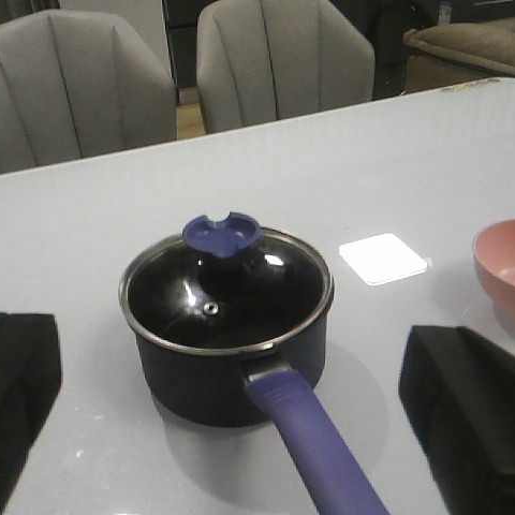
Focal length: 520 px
> distance camera the lid
A) 0.81m
B) 1.62m
C) 0.40m
C
